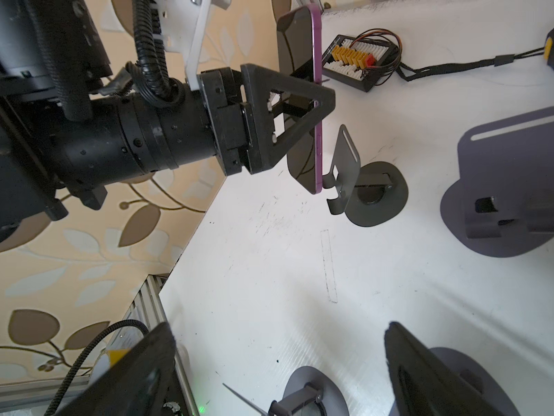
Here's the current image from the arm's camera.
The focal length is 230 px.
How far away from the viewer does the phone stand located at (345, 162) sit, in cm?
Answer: 24.1 centimetres
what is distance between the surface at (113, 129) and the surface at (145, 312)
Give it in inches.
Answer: 20.0 inches
